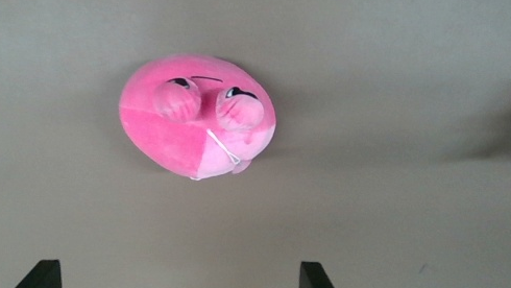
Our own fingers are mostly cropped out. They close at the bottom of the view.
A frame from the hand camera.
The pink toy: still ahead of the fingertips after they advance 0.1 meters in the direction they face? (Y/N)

Y

